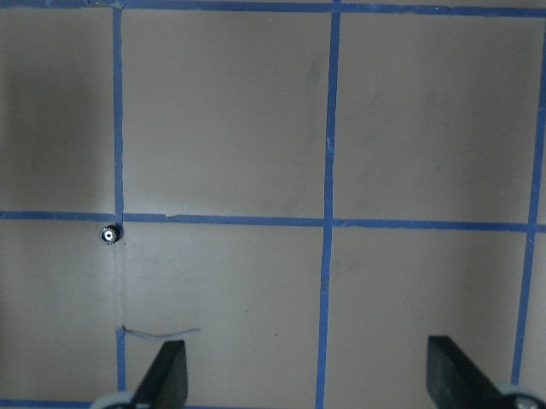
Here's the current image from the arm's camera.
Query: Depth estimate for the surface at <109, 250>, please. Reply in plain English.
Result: The depth of the surface at <109, 250> is 18.6 inches.
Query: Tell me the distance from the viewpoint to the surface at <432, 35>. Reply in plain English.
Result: From where the picture was taken, the surface at <432, 35> is about 17.2 inches away.
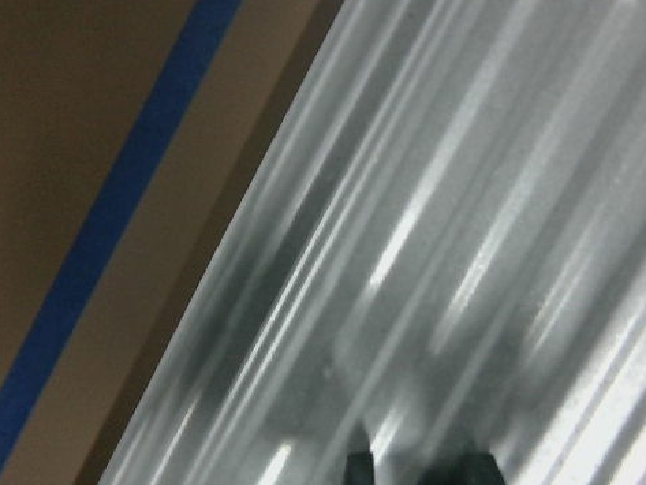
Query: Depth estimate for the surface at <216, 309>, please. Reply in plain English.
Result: The depth of the surface at <216, 309> is 6.2 inches.
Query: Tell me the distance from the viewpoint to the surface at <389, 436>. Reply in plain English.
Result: From where the picture was taken, the surface at <389, 436> is about 6.1 inches away.
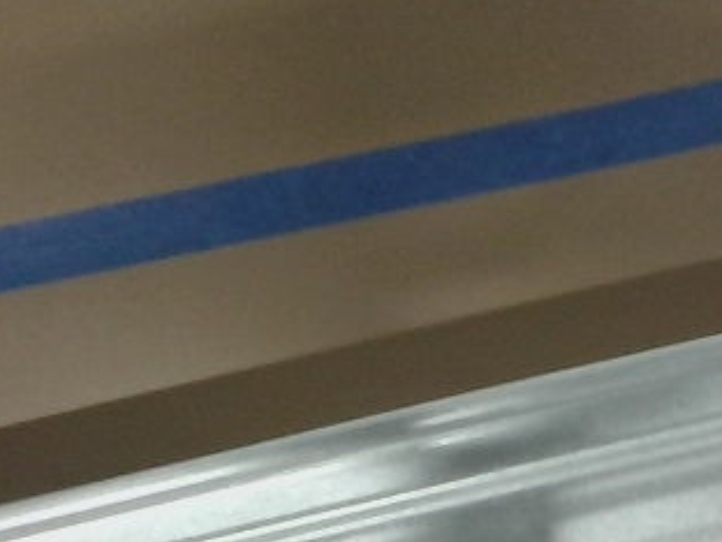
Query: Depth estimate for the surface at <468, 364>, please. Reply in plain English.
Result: The depth of the surface at <468, 364> is 6.8 inches.
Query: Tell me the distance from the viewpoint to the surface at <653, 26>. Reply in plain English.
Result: From where the picture was taken, the surface at <653, 26> is about 6.6 inches away.
